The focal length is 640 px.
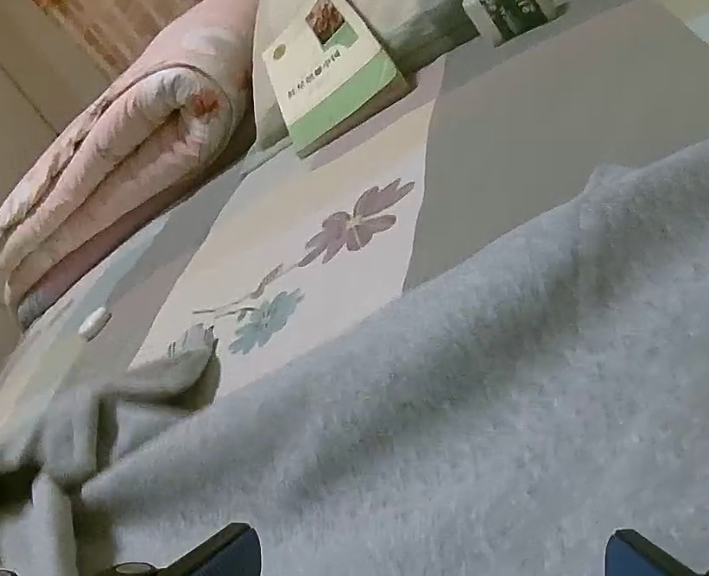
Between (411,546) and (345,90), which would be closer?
(411,546)

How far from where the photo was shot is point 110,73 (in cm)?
271.5

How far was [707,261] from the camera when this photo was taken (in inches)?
8.96

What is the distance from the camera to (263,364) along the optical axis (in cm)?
43.3

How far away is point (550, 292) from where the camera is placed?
25.3 cm

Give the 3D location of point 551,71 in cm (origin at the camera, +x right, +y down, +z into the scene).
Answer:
(16.4, -19.3, 52.0)

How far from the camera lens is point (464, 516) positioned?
0.703ft

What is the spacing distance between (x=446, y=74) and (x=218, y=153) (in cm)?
54.1

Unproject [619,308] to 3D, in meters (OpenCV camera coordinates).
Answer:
(0.105, 0.006, 0.242)

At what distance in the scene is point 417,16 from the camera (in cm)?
78.6

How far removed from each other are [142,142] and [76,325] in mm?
366

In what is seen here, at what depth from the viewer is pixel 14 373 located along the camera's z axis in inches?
45.38

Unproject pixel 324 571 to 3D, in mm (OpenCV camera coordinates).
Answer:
(-14, 111, 237)

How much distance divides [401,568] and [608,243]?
0.510 ft

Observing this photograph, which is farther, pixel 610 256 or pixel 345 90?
pixel 345 90

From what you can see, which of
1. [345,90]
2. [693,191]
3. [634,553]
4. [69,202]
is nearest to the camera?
[634,553]

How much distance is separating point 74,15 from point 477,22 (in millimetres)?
2547

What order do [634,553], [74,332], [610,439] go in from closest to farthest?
[634,553] < [610,439] < [74,332]

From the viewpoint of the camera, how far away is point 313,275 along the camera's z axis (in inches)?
19.57

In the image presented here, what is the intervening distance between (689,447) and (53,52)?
3164 millimetres

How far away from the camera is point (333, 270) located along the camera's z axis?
0.475 m

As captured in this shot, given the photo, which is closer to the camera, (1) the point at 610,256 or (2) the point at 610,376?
(2) the point at 610,376

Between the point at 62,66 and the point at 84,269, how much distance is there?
1847mm
